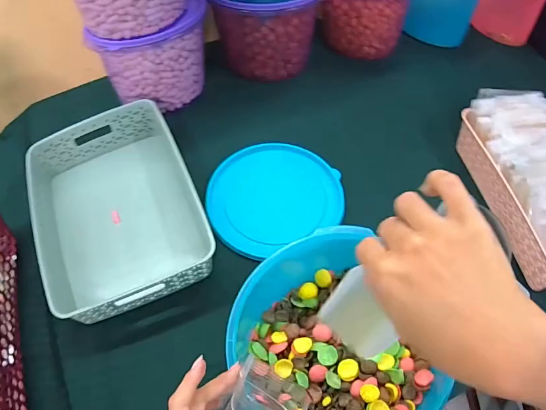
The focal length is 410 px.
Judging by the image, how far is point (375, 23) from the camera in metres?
0.71

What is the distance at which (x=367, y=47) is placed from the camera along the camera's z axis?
0.70 m

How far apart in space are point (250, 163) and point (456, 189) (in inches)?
17.40

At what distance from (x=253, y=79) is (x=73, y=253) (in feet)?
1.40

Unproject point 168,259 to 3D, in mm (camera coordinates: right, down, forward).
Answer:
(-147, 76, 554)

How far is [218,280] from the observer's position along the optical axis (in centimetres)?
55.3

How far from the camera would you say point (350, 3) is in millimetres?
711

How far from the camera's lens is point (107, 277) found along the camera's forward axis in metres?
0.53

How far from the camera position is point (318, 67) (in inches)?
27.97

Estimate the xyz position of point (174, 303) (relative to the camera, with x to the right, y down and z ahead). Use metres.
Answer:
(-0.135, 0.134, 0.533)

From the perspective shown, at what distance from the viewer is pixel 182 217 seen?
58.9cm

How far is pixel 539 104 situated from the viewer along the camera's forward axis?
58.6 cm

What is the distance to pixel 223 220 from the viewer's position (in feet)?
1.92

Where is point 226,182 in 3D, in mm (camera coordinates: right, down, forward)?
(-70, -34, 604)
